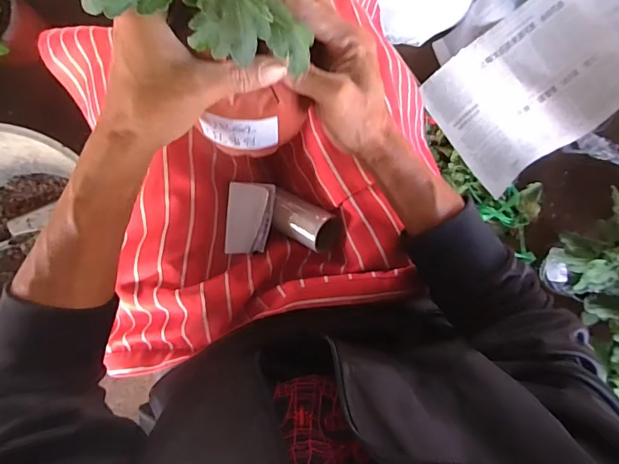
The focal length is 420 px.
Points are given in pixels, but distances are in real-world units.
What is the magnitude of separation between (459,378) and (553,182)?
2.312 feet

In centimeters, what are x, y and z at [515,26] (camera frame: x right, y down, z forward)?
(39.5, -39.2, 78.2)

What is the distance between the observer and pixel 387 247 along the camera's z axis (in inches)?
17.00

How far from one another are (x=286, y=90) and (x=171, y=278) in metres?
0.236

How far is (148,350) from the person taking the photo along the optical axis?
0.472m

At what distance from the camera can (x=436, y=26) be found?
0.801 m

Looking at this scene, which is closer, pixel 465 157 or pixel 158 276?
pixel 158 276

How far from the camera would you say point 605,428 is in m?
0.267

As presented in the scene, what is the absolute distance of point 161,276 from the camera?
446 millimetres

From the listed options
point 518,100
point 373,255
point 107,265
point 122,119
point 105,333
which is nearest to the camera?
point 122,119

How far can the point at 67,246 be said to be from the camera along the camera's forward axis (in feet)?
1.017

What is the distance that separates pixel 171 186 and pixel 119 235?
10.1cm

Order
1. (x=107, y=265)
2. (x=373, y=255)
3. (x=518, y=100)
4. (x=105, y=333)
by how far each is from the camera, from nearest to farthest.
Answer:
(x=107, y=265) < (x=105, y=333) < (x=373, y=255) < (x=518, y=100)

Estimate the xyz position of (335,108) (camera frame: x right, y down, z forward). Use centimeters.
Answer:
(2.0, -9.4, 31.8)

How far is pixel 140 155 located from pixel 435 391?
11.51 inches

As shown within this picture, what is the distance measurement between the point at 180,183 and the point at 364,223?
0.191 meters

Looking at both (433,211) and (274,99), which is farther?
(433,211)

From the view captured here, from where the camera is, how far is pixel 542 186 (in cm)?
86.2

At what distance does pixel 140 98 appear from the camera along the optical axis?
0.943ft

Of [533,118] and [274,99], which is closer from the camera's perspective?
[274,99]

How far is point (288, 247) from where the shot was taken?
465 millimetres

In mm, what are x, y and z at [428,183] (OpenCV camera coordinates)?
(101, -41, 351)

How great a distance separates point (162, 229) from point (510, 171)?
70.5 cm
